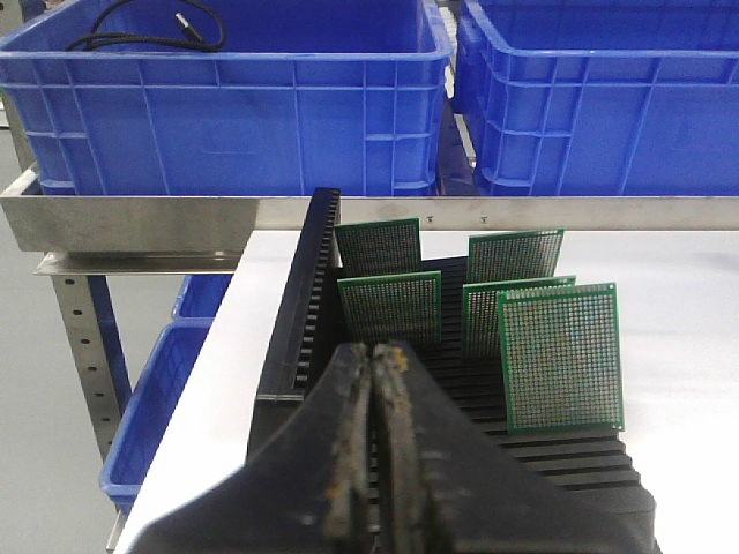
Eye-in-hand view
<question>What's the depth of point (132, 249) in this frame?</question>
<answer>Estimated at 61.0 centimetres.</answer>
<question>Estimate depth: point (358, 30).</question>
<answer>I'd say 78.2 centimetres.</answer>
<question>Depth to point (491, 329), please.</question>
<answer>Roughly 34.1 centimetres.</answer>
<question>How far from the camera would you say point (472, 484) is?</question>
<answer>About 6.5 centimetres from the camera.</answer>
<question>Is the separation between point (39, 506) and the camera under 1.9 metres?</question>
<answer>Yes.</answer>
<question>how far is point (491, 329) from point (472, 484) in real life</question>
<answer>About 28.3 centimetres, straight-line.</answer>
